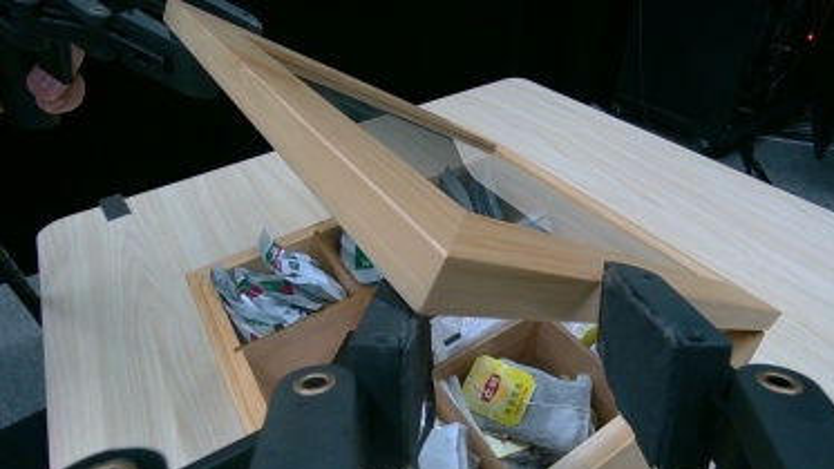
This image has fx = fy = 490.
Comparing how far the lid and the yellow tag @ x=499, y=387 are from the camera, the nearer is the lid.
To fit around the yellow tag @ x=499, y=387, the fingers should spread 3 centimetres.
